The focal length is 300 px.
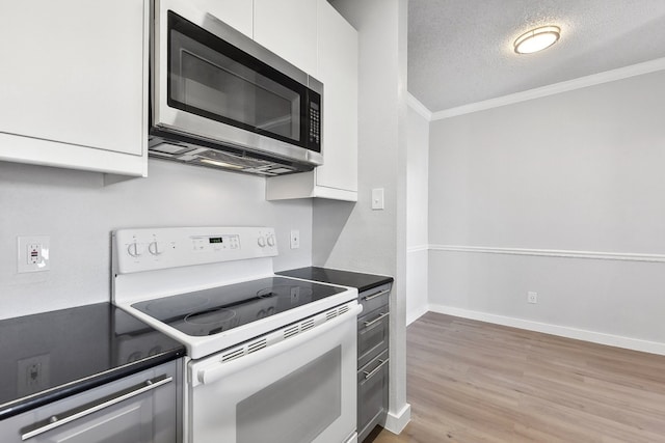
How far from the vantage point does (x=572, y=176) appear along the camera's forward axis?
2.97 metres

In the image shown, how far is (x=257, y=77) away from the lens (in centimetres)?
123

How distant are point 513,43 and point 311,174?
2029 millimetres

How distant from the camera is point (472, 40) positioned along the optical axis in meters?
2.29

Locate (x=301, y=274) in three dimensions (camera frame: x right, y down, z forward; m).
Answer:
(-0.18, 0.31, 1.78)

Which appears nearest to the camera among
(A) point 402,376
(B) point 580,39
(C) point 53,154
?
(C) point 53,154

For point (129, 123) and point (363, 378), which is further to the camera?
point (363, 378)

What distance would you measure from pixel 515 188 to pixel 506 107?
90cm

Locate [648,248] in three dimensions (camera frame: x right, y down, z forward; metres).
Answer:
(2.77, 0.24, 2.64)

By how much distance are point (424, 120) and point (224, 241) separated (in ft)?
10.1

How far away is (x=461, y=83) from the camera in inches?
118

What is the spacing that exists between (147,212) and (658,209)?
3829 millimetres

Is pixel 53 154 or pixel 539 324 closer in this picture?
pixel 53 154

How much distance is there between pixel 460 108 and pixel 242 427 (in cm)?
378

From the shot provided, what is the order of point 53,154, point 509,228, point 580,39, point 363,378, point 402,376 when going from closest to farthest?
point 53,154
point 363,378
point 402,376
point 580,39
point 509,228

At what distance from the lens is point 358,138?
1.82 metres

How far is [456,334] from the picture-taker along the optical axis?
3055 millimetres

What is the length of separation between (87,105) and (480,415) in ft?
7.80

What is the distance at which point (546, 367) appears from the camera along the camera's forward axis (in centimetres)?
239

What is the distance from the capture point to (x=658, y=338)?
103 inches

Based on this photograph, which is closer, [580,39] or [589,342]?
[580,39]

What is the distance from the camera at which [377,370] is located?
1577mm

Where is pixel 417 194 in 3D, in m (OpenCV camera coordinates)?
(1.00, -0.32, 3.56)
